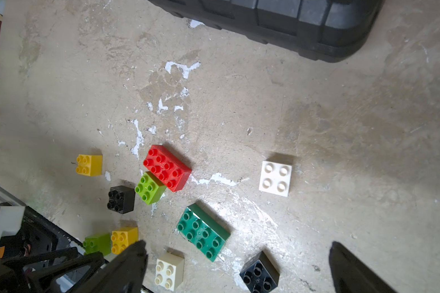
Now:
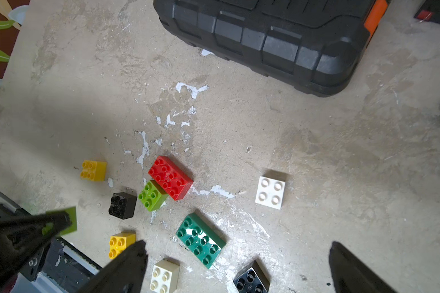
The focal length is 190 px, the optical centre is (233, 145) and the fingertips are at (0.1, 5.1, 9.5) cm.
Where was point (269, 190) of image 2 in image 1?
[274, 175]
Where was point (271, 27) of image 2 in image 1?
out of view
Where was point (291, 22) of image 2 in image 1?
out of view
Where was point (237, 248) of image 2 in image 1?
[243, 239]
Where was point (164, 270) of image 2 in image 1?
[168, 264]
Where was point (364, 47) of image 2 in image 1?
out of view
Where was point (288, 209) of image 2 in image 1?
[296, 195]
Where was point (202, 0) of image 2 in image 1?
out of view
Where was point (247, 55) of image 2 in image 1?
[239, 18]
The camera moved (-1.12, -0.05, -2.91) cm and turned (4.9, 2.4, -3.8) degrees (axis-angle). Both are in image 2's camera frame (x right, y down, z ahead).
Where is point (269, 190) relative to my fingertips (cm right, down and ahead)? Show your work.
Match in image 1: (274, 175)
Lens distortion: small
With the camera's turn undone = (274, 175) rotated by (-4.9, -2.4, 3.8) degrees = (264, 194)
Disparity in x = 264 - 269 = -5 px, too small to triangulate
Estimated depth: about 23.4 cm
Right of the camera: about 4.4 cm
Down from the camera: about 5.1 cm
From the fingertips = (right, down, depth) - fingertips = (4.4, 5.1, 23.4) - (0.1, 5.1, 9.5) = (4.3, 0.0, 13.9) cm
Between the fingers? no
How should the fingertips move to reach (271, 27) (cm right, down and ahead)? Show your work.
Match in image 1: out of view, so can't triangulate
Estimated depth: about 19.9 cm
Right of the camera: about 4.0 cm
Down from the camera: about -11.6 cm
From the fingertips = (right, down, depth) - fingertips = (4.0, -11.6, 19.9) - (0.1, 5.1, 9.5) = (3.9, -16.7, 10.4) cm
Between the fingers? no
